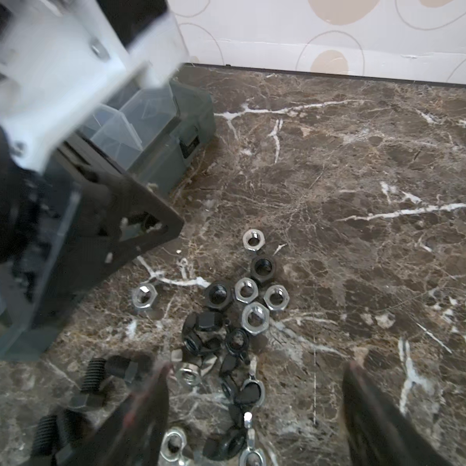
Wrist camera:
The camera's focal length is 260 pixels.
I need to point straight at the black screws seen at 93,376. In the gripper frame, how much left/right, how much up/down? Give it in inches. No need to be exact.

left 5 inches / down 4 inches

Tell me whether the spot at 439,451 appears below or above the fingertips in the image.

below

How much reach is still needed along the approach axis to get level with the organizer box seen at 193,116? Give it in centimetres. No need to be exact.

24 centimetres

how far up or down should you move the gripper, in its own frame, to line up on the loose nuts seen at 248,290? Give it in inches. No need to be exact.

down 3 inches

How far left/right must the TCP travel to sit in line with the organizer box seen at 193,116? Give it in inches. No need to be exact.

left 3 inches

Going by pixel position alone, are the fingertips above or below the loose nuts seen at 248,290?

below

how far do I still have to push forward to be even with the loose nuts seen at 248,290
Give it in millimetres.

133 millimetres

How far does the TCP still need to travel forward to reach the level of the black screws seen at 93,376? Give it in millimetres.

74 millimetres

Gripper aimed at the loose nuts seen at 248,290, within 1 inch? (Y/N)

N

